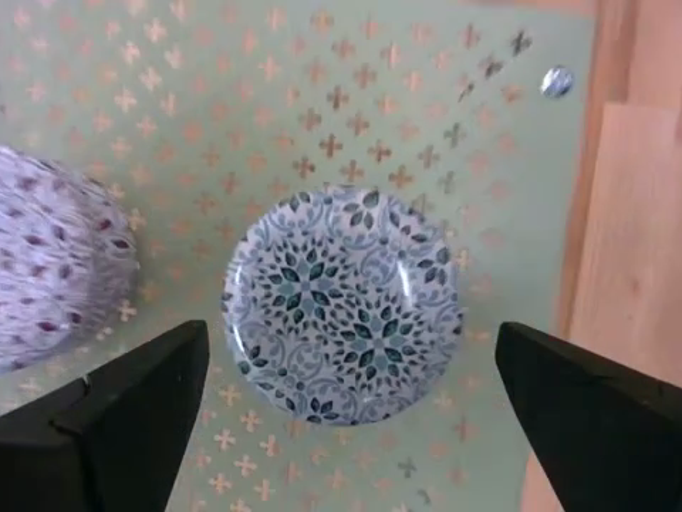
Query: Give the depth of the spot at (459, 64) relative to the camera.
Result: 5.8 inches.
Query: Give the depth of the spot at (628, 381) relative to the camera.
Result: 3.0 inches.
Query: Give the depth of the spot at (651, 313) relative to the camera.
Result: 11.2 inches.
Query: Give the depth of the spot at (415, 293) relative to the camera.
Result: 4.3 inches.
Query: Give the depth of the spot at (240, 107) relative to the camera.
Result: 5.8 inches.
Query: Give the depth of the spot at (644, 337) relative to the camera.
Result: 11.2 inches.
Query: Compute the depth of the spot at (483, 306) in camera coordinates.
Result: 5.9 inches.
